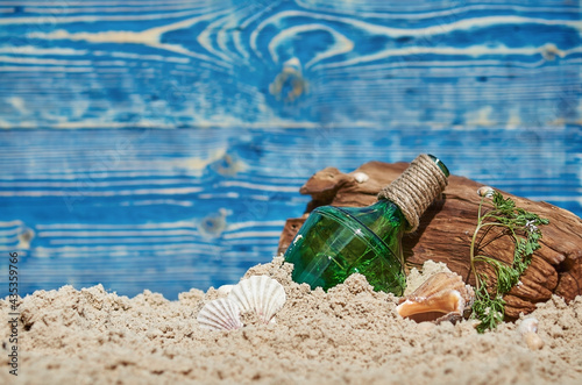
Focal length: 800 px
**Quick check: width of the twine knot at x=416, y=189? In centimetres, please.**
Probably around 2.9 cm.

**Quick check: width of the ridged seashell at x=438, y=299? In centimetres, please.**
Probably around 3.0 cm.

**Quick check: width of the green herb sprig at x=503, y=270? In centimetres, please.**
Probably around 4.2 cm.

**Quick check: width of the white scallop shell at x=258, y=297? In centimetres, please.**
Probably around 3.6 cm.

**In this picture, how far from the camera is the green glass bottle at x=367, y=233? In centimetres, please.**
It's about 54.5 cm away.

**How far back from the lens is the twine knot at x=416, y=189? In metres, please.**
The depth is 0.564 m.

